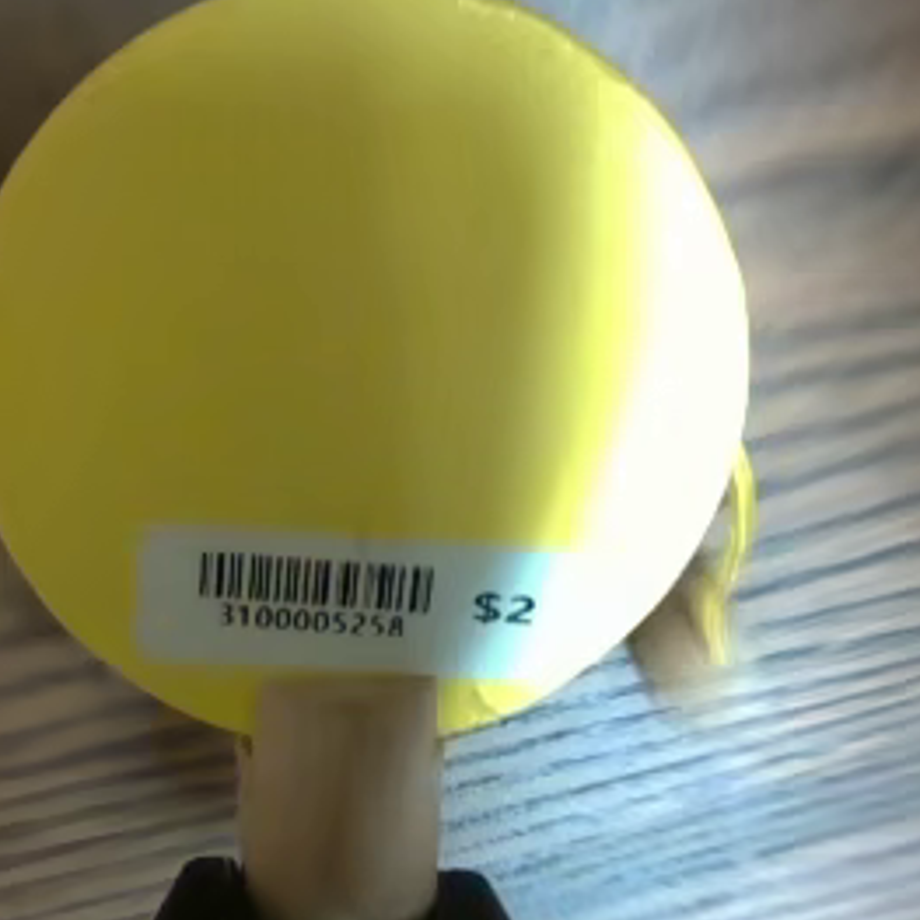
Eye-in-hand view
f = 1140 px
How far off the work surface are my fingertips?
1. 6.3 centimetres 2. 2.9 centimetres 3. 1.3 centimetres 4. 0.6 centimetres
2. 2.9 centimetres

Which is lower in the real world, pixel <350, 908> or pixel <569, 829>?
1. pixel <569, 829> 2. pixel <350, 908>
1. pixel <569, 829>

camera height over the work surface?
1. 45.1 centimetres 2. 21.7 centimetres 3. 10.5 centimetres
3. 10.5 centimetres

